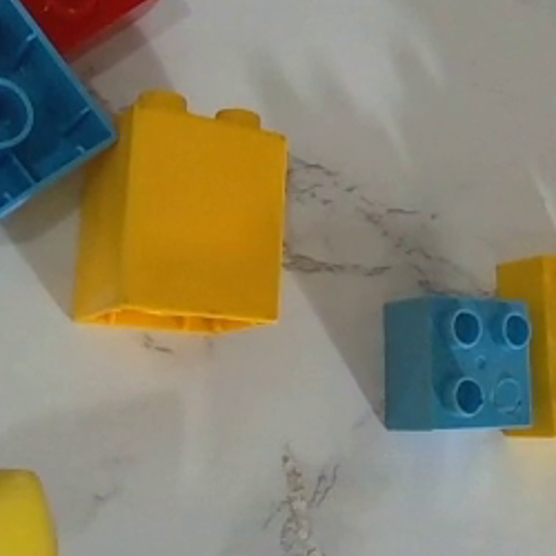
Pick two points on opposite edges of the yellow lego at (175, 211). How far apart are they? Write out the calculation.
True size ≈ 4.0 cm
Edge pixels: (84, 204), (284, 221)
Size in the image = √((284 − 84)² + (221 − 204)²) = 201 px
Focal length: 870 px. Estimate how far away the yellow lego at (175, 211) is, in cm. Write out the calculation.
Distance from the camera = focal length × true size ÷ size in the image = 870 × 4.0 ÷ 201 = 17.3 cm
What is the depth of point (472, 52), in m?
0.252
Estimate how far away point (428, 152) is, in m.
0.237
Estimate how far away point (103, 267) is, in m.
0.162
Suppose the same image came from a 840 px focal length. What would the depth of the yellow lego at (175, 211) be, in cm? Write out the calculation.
Distance from the camera = focal length × true size ÷ size in the image = 840 × 4.0 ÷ 201 = 16.7 cm
